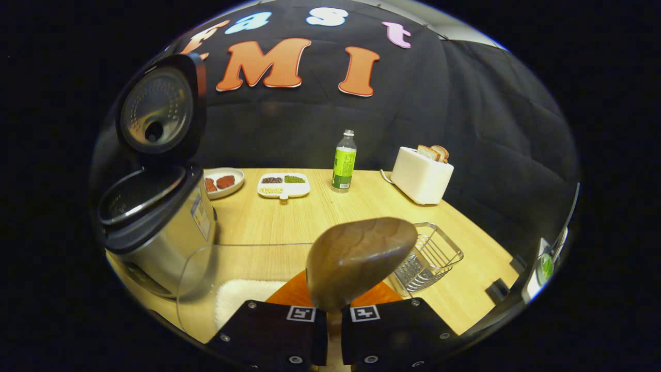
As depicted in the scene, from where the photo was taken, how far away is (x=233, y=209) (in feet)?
1.204

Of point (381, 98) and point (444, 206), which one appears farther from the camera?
point (381, 98)

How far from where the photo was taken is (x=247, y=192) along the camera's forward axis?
0.450 meters

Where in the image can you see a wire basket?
(428, 256)

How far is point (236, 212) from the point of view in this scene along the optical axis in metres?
0.359

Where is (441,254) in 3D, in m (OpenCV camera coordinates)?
(0.239, 0.162, 0.271)

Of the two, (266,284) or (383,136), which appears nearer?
(266,284)

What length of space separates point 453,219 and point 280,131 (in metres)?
0.719

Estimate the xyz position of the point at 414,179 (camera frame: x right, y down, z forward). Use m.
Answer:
(0.264, -0.034, 0.479)

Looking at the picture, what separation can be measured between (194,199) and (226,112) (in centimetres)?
54.4

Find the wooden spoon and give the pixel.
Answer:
[359,258]

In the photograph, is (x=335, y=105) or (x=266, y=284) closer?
(x=266, y=284)

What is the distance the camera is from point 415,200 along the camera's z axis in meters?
0.467

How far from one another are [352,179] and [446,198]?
0.576 meters

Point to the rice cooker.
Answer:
(155, 227)

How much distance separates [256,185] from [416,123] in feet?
2.582

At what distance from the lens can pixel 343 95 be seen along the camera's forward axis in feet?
1.875

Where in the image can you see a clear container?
(206, 274)

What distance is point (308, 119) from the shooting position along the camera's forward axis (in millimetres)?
600

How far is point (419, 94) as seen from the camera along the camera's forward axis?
0.608 metres
